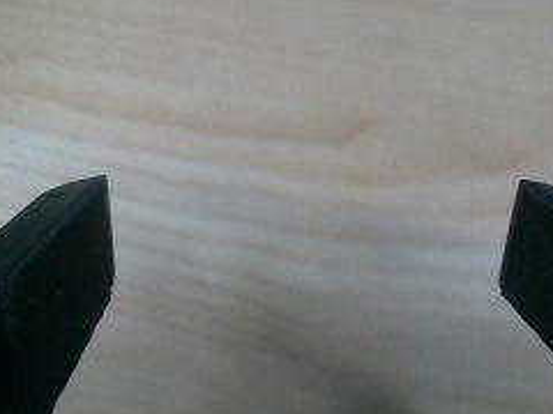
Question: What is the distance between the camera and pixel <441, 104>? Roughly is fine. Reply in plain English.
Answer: 0.18 m or so.

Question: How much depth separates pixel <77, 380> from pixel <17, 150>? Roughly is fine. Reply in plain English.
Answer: Just about 0.03 m.

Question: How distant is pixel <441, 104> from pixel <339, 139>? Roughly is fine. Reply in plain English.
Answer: Estimated: 0.04 m.

